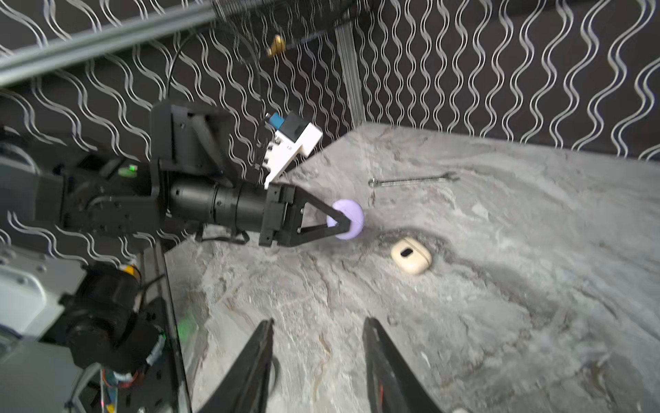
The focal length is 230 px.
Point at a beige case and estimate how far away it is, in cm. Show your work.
Pixel: (411, 255)
Endpoints: (400, 267), (421, 244)
Size in the image = √((421 − 400)² + (267 − 244)²) = 31 px
Real size ≈ 4.4 cm
Distance from the camera = focal length × real size ÷ size in the image = 230 × 4.4 ÷ 31 = 32.6 cm
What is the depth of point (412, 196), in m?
0.46
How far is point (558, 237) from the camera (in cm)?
31.6
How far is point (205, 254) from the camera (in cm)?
50.4
